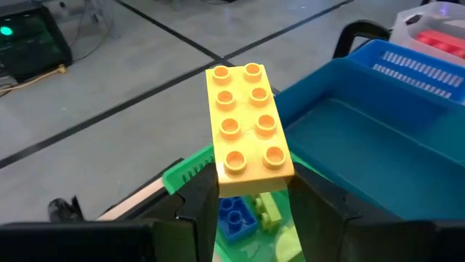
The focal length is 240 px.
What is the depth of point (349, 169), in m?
0.283
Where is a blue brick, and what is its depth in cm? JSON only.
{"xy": [234, 213], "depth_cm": 22.3}
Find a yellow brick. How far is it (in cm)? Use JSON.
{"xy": [247, 119], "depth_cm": 10.7}
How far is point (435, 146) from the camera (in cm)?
29.6
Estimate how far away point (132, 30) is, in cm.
271.1
